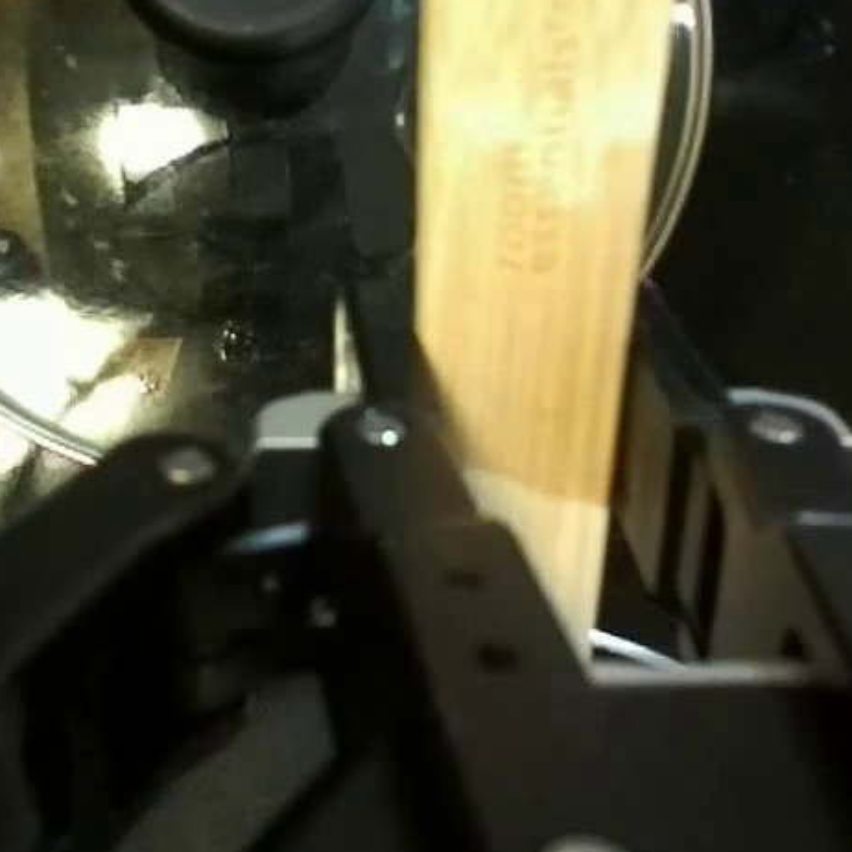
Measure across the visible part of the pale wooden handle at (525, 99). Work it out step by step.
Real span ~ 2.4 cm
Endpoints: (421, 90), (658, 112)
Span in pixels = sqrt((658 - 421)**2 + (112 - 90)**2) = 238 px
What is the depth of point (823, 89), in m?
0.34
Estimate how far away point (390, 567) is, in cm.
9.9
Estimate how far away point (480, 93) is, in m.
0.14
